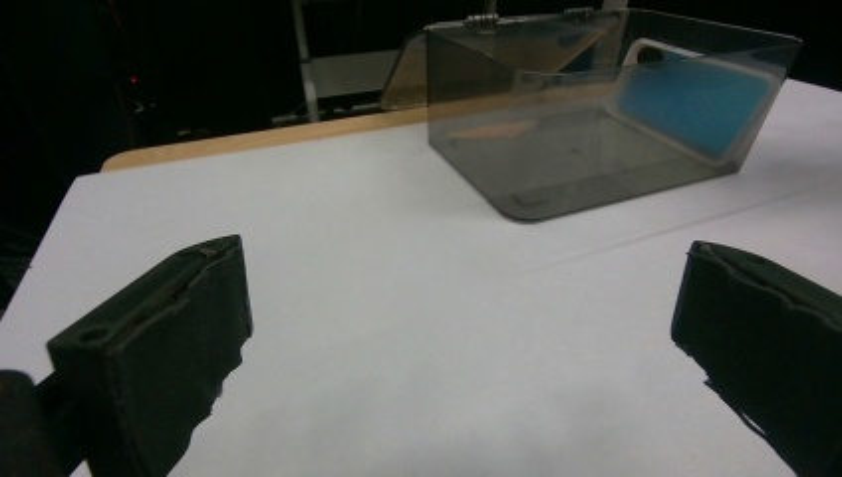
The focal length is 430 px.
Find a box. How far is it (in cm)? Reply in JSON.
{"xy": [596, 120], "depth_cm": 26.2}
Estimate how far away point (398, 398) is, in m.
0.187
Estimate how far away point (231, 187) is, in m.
0.339
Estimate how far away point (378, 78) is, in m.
1.789
